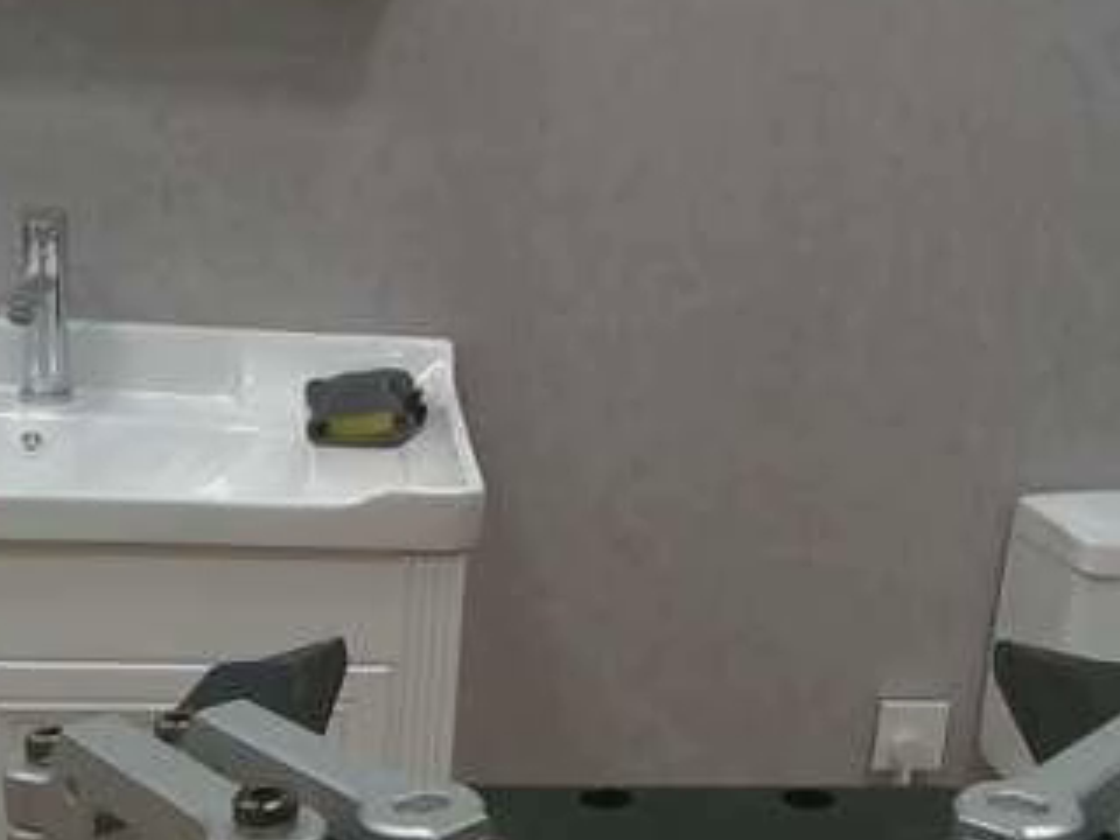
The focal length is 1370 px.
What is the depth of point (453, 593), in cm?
96.1
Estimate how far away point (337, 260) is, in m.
1.318
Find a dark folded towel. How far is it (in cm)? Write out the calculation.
Pixel: (369, 411)
Opposite edges: (306, 407), (425, 407)
Apparent size = 425 - 306 = 119 px
Real size ≈ 10.4 cm
Depth = focal length * real size / apparent size = 1370 * 10.4 / 119 = 119.7 cm
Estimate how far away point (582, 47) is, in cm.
130.9
